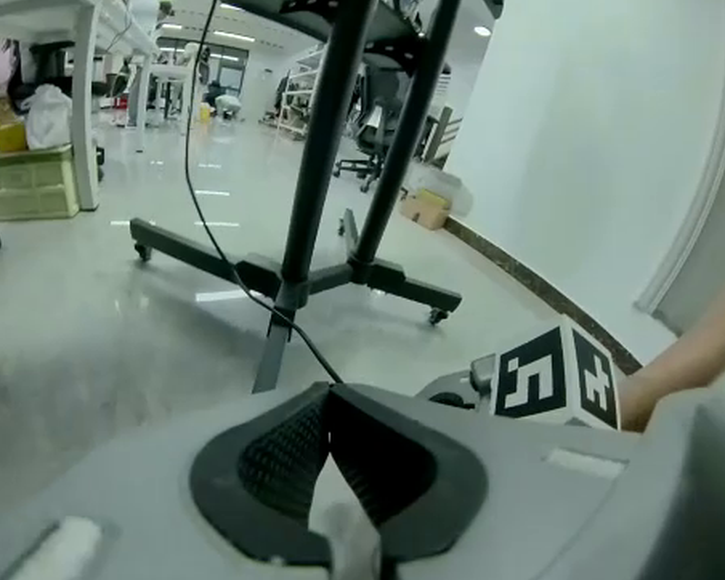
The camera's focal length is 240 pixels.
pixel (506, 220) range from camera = 1313 millimetres
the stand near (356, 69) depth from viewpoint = 249 millimetres
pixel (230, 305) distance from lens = 479 millimetres
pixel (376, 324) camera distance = 608 millimetres
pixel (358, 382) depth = 458 millimetres
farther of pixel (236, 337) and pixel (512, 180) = pixel (512, 180)
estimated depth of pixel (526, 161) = 1149 millimetres
